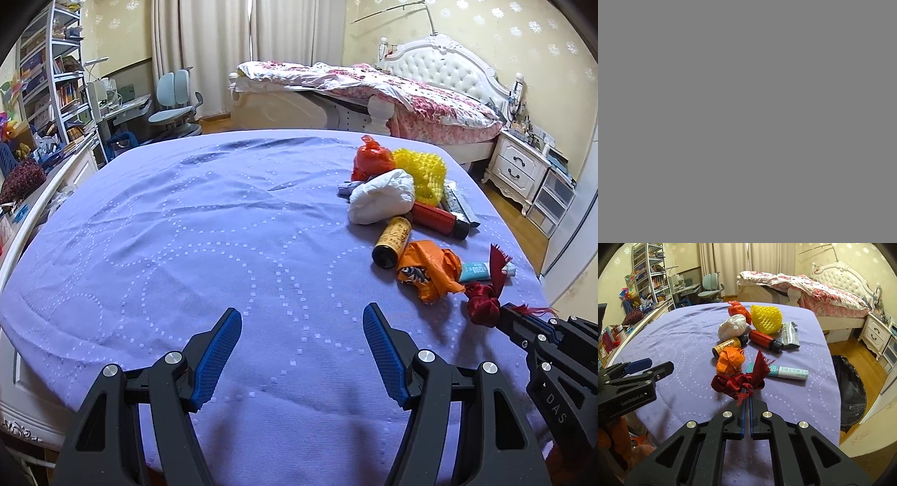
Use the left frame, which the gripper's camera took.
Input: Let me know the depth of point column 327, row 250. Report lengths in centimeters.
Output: 20.2 cm or so.
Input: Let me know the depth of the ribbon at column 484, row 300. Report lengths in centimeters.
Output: 11.3 cm or so.
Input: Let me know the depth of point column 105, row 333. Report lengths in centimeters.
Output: 13.3 cm or so.
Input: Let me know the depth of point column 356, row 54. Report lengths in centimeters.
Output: 252.0 cm or so.
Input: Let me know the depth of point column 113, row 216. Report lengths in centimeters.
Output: 24.1 cm or so.
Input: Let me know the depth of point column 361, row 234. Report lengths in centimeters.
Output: 21.8 cm or so.
